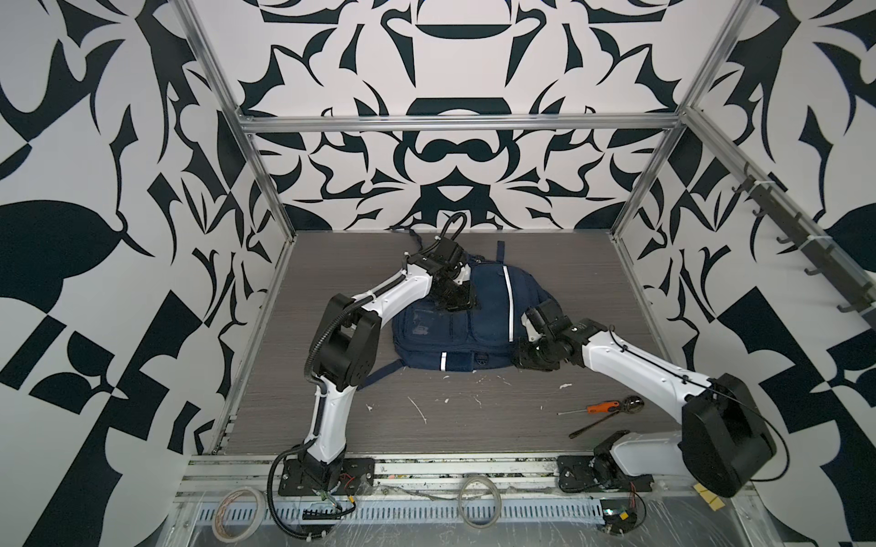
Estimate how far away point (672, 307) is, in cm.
98.6
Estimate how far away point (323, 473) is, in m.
0.636
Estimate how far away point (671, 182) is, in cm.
101.6
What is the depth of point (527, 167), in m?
1.100
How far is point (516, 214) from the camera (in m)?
1.245
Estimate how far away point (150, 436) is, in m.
0.664
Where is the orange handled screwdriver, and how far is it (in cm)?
(598, 408), 84.4 cm
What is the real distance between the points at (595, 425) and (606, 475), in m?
0.176
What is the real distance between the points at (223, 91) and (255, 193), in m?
0.300
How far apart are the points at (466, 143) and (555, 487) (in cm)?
90.6
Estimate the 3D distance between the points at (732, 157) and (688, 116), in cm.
21.0
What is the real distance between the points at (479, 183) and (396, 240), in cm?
36.0
